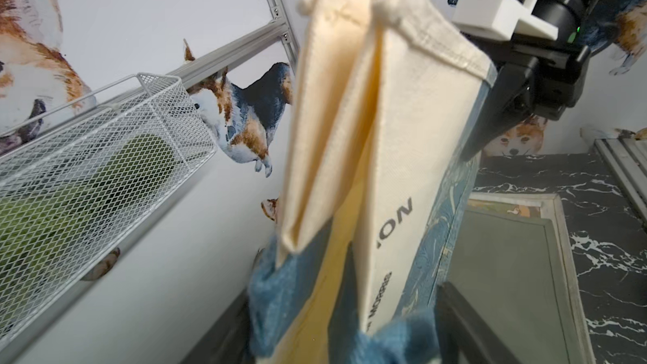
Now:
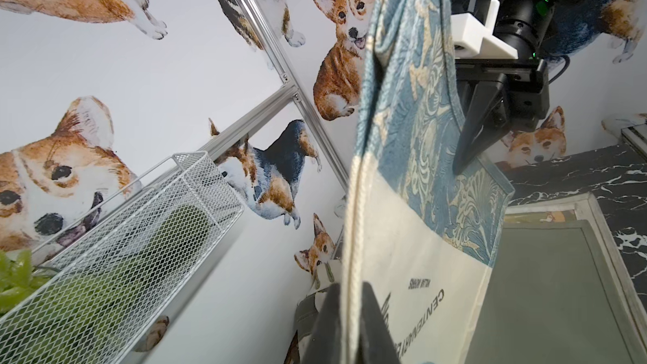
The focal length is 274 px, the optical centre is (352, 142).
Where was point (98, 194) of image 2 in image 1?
[39, 102]
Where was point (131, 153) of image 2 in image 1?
[86, 60]
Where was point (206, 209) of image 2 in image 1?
[173, 144]
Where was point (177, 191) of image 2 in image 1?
[140, 117]
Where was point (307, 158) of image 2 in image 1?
[287, 106]
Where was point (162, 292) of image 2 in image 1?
[115, 228]
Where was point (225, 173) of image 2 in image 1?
[197, 106]
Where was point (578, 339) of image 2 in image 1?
[523, 323]
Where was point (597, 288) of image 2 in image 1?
[548, 281]
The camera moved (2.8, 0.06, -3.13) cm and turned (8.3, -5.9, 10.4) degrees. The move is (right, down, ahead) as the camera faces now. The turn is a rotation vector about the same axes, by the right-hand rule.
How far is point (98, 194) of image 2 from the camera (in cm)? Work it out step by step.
Match in image 1: (39, 102)
Lens distortion: small
With the camera's turn undone = (39, 102) rotated by (-8.3, 5.9, -10.4) degrees = (98, 193)
Disparity in y = 193 - 194 = -1 px, too small to triangulate
Estimated depth ~ 39.2 cm
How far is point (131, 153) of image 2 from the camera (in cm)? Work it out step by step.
Match in image 1: (86, 60)
Lens distortion: small
With the camera's turn undone = (86, 60) rotated by (-8.3, 5.9, -10.4) degrees = (134, 148)
Disparity in y = 148 - 153 = -5 px, too small to triangulate
Estimated depth ~ 44.1 cm
